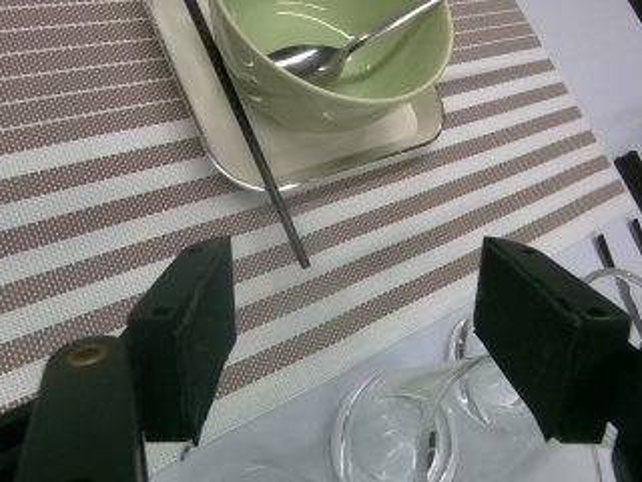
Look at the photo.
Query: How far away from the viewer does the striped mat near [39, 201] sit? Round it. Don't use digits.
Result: nineteen centimetres
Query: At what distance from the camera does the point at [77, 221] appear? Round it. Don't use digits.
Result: nineteen centimetres
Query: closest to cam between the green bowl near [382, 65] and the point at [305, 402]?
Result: the point at [305, 402]
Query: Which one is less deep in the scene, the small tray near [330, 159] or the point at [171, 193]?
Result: the point at [171, 193]
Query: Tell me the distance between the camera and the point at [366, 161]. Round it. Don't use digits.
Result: twenty-four centimetres
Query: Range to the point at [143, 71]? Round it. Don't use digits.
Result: twenty-two centimetres
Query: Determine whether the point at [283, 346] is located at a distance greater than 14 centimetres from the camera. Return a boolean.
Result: true
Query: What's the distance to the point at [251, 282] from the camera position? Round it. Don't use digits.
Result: twenty-one centimetres
